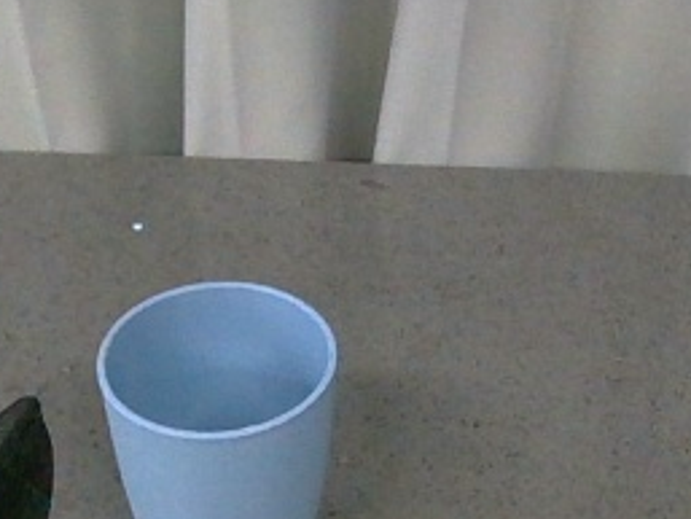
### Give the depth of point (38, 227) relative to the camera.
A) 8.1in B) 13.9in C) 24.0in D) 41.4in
C)

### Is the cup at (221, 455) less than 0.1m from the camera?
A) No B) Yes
A)

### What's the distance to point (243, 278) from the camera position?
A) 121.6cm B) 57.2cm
B)

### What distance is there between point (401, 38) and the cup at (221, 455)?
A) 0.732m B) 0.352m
B)

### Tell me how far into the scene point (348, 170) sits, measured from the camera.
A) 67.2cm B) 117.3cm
A)

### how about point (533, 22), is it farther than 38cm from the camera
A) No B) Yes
B)

